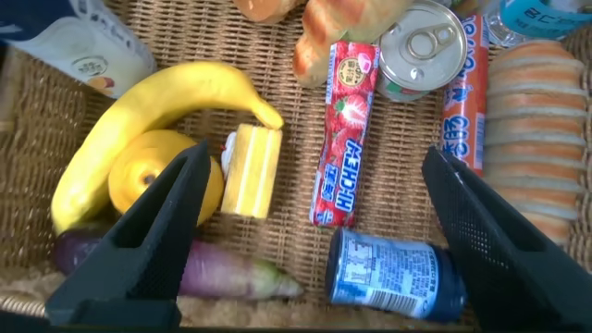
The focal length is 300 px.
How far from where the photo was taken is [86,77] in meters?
0.189

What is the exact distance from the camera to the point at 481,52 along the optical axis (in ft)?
0.705

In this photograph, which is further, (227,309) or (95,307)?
(227,309)

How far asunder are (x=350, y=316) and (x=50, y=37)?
244 mm

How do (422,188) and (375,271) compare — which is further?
(422,188)

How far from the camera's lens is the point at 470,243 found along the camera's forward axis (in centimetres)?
9.3

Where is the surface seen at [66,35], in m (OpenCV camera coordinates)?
(-0.118, -0.069, 0.153)

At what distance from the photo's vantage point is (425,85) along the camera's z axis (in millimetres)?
205

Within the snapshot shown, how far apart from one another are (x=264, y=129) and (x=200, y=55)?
0.095 metres

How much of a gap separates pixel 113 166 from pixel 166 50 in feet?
0.376

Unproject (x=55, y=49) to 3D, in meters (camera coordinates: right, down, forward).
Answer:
(-0.125, -0.063, 0.156)

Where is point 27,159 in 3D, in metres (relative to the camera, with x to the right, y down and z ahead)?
(-0.179, -0.007, 0.200)

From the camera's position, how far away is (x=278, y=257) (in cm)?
23.3

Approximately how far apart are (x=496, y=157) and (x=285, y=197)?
15.4 cm

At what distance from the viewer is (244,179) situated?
8.28 inches

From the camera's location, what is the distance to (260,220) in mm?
236

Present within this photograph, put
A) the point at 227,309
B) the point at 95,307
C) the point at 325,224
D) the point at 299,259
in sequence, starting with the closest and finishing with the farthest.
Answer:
the point at 95,307 < the point at 227,309 < the point at 325,224 < the point at 299,259

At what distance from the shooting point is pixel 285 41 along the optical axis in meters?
0.249

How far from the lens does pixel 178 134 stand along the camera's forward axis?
0.656 ft

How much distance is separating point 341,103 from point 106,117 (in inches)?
6.36

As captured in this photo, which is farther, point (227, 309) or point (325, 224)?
point (325, 224)

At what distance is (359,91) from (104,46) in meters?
0.156

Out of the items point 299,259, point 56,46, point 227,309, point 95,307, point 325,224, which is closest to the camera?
point 95,307
